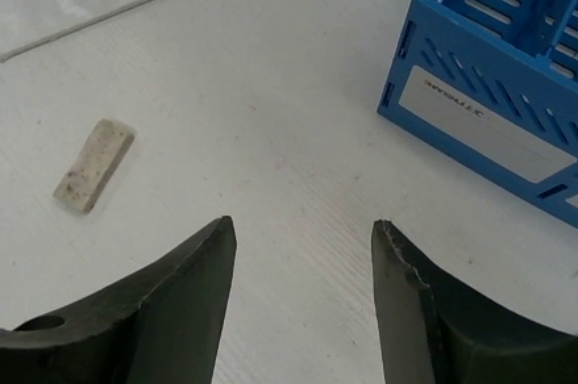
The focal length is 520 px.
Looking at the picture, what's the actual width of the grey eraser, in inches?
0.9 inches

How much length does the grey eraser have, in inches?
2.2 inches

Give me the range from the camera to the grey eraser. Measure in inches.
11.8 inches

